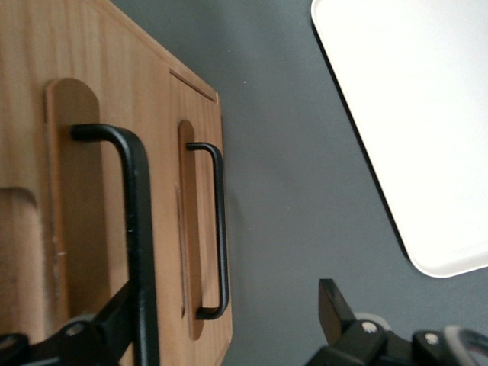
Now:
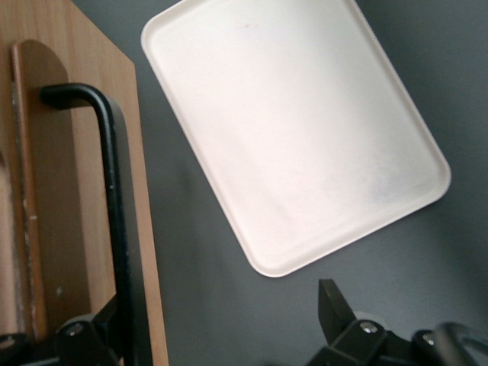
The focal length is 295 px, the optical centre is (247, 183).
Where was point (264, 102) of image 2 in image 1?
[448, 88]
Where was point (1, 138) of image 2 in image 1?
moved
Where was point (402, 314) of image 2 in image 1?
out of view
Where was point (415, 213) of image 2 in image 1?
out of view
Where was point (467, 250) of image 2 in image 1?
out of view
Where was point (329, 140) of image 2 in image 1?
out of view
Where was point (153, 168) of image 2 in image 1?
[310, 150]
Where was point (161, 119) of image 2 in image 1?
[324, 98]
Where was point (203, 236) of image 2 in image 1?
[358, 227]
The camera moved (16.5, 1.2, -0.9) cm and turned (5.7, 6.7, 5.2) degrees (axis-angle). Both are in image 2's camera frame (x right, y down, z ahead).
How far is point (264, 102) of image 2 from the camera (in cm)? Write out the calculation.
Same point in image 1: (448, 88)
Lens distortion: small
Corrected for the turn = (448, 88) rotated by (-5.7, -6.7, -5.2) degrees = (389, 110)
Parallax in x = 389 - 264 = 125 px
Pixels from centre = 389 - 247 = 142 px
Depth = (focal length · move right - pixels from centre · move ahead) / parallax = (295 · 16.5 - 142 · (-0.9)) / 125 = (4867.5 - (-127.8)) / 125 = 4995.3 / 125 = 40.0 cm
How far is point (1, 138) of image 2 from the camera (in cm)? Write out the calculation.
Same point in image 1: it moved, so can't triangulate
Depth ≈ 11.1 cm
